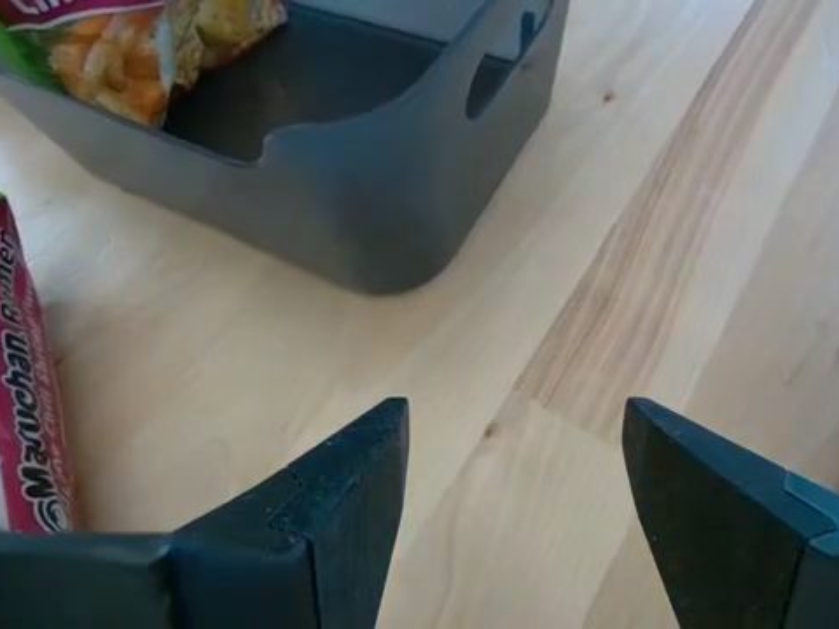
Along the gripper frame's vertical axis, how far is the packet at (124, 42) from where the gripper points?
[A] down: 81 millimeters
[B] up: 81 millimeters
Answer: [B]
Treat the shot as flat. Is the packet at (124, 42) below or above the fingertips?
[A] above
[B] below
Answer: [A]
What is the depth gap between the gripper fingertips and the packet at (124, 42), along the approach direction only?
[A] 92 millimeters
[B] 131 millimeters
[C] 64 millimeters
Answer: [B]
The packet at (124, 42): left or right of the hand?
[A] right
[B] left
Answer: [B]
